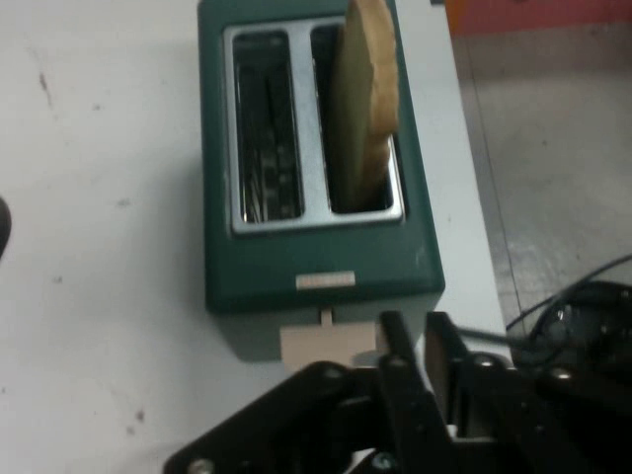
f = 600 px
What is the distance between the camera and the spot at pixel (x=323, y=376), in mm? Close to 133 millimetres.
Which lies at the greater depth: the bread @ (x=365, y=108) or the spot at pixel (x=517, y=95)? Farther: the spot at pixel (x=517, y=95)
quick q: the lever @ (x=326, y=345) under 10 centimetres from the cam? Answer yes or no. No
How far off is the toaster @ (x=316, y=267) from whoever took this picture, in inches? The camera is 12.1 inches from the toaster @ (x=316, y=267).
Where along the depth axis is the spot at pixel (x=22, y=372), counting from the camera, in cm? Its depth is about 45.2 centimetres.
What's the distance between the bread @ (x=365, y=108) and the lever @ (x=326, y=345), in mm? 123 millimetres or so.
